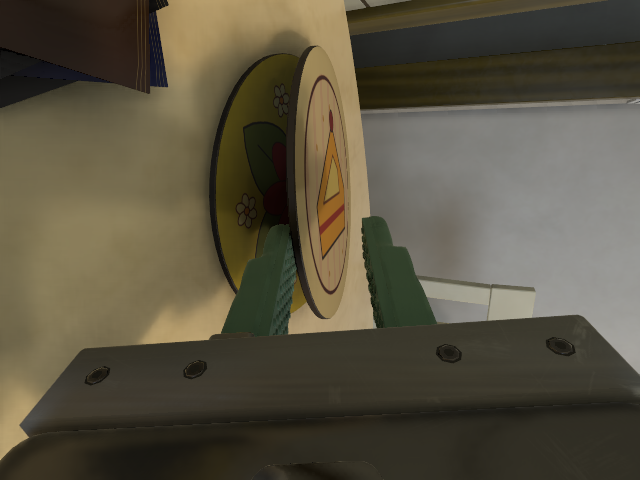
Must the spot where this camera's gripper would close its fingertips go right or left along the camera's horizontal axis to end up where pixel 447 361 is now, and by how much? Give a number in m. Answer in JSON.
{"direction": "right", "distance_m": 0.020}

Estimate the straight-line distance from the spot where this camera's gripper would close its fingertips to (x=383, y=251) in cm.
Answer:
4.1

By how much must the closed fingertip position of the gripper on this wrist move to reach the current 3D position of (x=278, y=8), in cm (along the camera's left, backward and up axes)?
(2.6, -2.5, 12.4)

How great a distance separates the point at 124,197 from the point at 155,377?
7.2 centimetres

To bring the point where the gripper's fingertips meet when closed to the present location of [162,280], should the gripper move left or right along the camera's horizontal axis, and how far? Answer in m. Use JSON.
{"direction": "left", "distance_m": 0.065}

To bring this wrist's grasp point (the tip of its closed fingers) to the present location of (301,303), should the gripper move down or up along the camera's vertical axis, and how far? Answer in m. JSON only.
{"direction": "down", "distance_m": 0.044}

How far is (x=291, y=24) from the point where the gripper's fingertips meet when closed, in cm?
13.0

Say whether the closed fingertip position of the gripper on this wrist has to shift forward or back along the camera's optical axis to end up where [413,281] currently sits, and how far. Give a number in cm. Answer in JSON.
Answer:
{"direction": "back", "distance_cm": 5.3}

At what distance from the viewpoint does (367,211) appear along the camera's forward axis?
376 mm

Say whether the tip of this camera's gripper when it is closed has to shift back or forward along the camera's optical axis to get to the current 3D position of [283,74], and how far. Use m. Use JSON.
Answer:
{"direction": "forward", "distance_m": 0.028}

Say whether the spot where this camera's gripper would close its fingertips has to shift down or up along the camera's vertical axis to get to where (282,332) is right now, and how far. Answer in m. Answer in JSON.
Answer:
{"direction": "down", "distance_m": 0.031}

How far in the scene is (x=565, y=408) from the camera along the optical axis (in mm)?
56

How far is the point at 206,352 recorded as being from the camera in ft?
0.247

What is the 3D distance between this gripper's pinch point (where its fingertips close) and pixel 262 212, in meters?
0.044

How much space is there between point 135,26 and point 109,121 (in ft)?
0.100

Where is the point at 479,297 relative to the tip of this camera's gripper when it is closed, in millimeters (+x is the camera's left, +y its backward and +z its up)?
(-361, -643, -132)

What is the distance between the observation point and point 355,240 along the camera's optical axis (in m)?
0.350

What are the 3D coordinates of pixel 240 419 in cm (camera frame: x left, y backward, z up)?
(1.4, -6.2, -3.2)

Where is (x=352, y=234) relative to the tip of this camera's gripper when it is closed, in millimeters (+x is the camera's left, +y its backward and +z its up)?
(-27, -176, 5)

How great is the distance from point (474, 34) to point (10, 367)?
2.270 meters
